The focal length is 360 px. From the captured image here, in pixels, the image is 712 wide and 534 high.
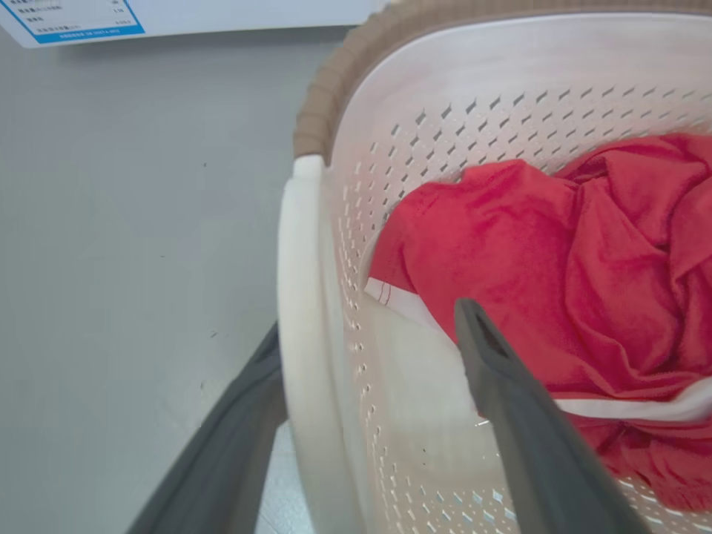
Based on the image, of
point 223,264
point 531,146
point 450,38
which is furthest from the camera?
point 223,264

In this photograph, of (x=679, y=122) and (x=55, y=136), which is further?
(x=55, y=136)

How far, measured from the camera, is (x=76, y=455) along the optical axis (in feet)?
0.801

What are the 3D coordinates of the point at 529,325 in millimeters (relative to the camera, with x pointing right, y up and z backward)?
(96, -33, -194)

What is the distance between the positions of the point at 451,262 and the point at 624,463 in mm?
139

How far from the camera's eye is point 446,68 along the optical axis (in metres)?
0.155

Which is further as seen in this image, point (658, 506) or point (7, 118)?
point (7, 118)

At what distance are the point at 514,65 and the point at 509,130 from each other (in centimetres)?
3.7

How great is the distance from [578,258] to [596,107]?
0.261 feet

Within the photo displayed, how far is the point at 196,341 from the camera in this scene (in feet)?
0.855

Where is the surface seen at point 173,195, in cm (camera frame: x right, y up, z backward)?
(-13.2, 5.2, -28.0)

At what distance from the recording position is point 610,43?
152 mm

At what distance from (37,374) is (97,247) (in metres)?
0.093

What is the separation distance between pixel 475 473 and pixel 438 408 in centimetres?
4.1

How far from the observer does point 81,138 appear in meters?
0.287

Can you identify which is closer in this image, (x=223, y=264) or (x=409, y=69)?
(x=409, y=69)

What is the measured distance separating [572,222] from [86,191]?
0.328m

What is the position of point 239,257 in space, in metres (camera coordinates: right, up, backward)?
(-0.082, 0.006, -0.271)

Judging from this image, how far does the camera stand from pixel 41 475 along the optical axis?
0.241m

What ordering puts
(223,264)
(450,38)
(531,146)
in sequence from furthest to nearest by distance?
(223,264), (531,146), (450,38)

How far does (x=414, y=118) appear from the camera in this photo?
0.559 feet

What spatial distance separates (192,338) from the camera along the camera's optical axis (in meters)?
0.261

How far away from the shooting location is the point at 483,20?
14.2 centimetres
